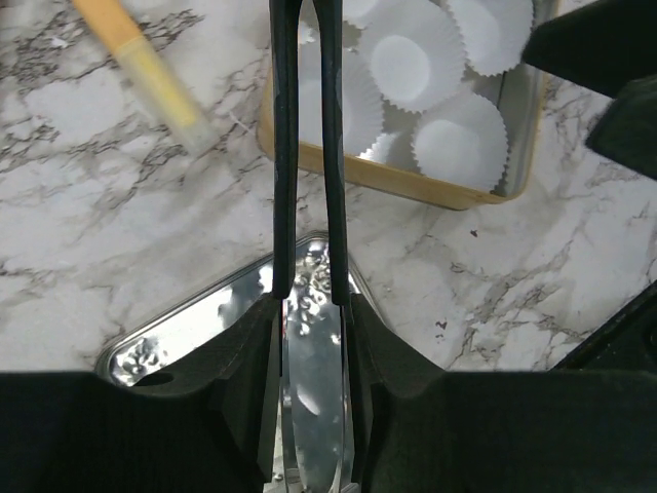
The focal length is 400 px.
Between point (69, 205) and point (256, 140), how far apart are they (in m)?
0.128

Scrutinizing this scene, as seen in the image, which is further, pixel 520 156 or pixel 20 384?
pixel 520 156

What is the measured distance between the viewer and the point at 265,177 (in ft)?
0.935

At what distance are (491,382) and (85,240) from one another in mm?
282

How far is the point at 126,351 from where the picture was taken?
0.261 metres

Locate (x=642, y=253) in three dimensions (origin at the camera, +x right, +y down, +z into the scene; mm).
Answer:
(288, 2, 369)

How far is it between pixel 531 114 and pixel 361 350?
25.9 cm

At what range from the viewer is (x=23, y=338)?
24.8 centimetres

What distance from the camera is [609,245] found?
1.181 feet

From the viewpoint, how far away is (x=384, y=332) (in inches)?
4.02

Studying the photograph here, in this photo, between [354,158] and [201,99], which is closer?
[354,158]

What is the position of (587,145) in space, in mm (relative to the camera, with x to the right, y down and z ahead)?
(55, -23, 85)

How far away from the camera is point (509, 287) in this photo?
334mm

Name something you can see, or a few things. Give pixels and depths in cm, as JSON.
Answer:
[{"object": "box", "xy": [411, 185], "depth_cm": 27.1}]

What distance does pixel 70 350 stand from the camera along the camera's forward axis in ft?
0.835

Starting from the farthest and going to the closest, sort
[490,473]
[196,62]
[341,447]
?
[341,447]
[196,62]
[490,473]

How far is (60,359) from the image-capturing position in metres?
0.253

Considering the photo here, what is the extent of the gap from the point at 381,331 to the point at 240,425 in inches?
1.67
